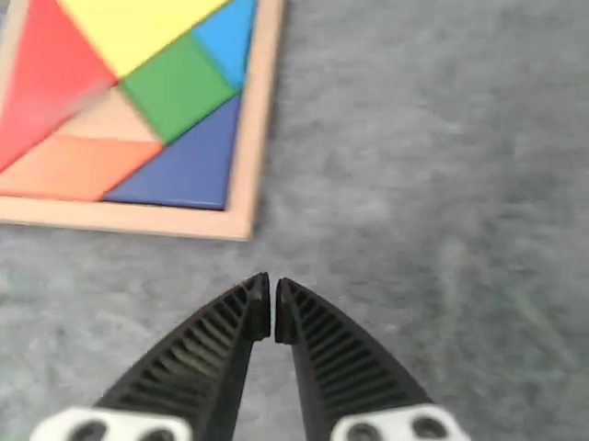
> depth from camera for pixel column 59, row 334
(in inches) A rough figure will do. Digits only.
7
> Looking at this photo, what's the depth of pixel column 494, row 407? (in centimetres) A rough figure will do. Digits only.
15
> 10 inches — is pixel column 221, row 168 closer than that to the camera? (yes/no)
Yes.
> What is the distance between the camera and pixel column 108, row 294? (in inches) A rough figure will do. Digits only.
7
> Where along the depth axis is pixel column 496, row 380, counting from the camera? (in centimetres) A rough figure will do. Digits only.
15
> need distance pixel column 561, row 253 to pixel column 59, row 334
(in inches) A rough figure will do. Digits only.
8
